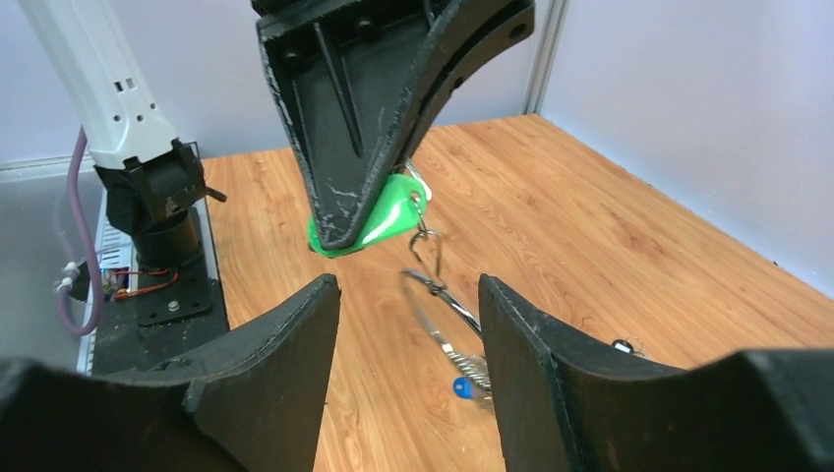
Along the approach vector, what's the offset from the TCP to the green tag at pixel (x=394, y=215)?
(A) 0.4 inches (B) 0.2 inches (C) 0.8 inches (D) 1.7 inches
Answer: C
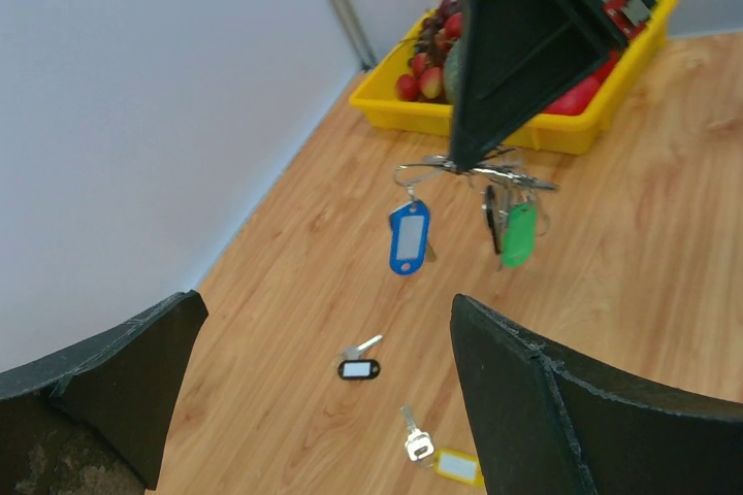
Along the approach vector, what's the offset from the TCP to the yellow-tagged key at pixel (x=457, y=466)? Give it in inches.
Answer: 0.5 inches
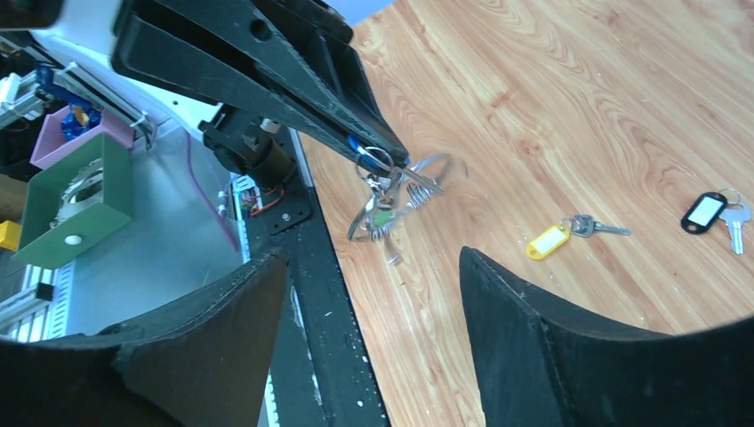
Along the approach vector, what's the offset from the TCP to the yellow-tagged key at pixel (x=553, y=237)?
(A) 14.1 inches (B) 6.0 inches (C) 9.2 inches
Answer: B
